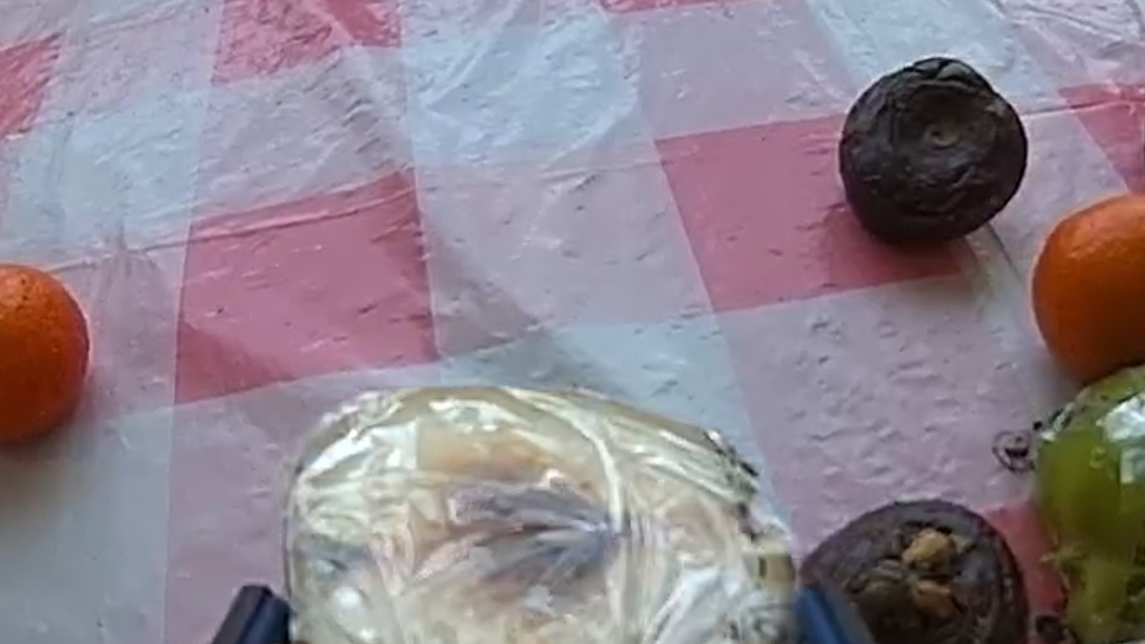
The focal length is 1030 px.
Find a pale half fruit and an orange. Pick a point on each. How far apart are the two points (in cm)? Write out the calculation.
Pale half fruit: at (535, 589), depth ~ 11.2 cm
Orange: at (1132, 279), depth ~ 16.3 cm
Gap across the image ~ 11.3 cm
Depth gap = 16.3 - 11.2 = 5.1 cm
Straight-line distance = sqrt(gap across the image**2 + depth gap**2) = sqrt(11.3**2 + 5.1**2) = 12.4 cm
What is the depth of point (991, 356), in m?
0.194
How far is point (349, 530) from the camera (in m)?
0.116
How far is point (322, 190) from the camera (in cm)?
23.8
